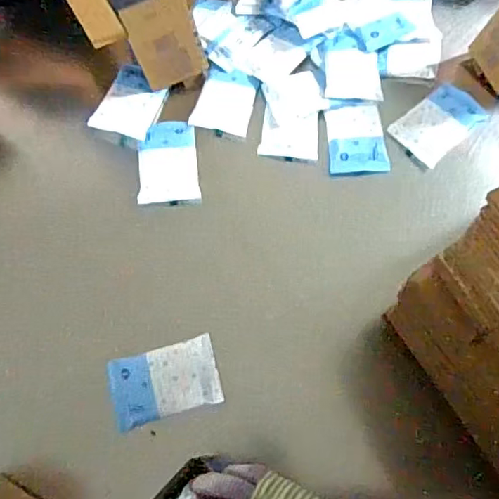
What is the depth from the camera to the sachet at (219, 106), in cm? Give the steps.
Opposite edges: (235, 71), (219, 133)
Physical size parallel to the image plane ≈ 9.8 cm
Size in pixels = √((235 − 219)² + (133 − 71)²) = 64 px
Focal length ≈ 540 px
Depth = focal length × physical size ÷ size in pixels = 540 × 9.8 ÷ 64 = 82.7 cm
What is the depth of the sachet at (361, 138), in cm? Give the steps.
Opposite edges: (357, 102), (357, 174)
Physical size parallel to the image plane ≈ 10.6 cm
Size in pixels = 174 − 102 = 72 px
Depth = focal length × physical size ÷ size in pixels = 540 × 10.6 ÷ 72 = 79.5 cm
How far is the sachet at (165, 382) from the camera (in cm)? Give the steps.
Opposite edges: (111, 400), (218, 369)
Physical size parallel to the image plane ≈ 14.0 cm
Size in pixels = √((218 − 111)² + (400 − 369)²) = 111 px
Depth = focal length × physical size ÷ size in pixels = 540 × 14.0 ÷ 111 = 68.1 cm
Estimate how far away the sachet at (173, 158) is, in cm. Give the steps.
Opposite edges: (169, 121), (169, 204)
Physical size parallel to the image plane ≈ 12.2 cm
Size in pixels = 204 − 121 = 83 px
Depth = focal length × physical size ÷ size in pixels = 540 × 12.2 ÷ 83 = 79.4 cm
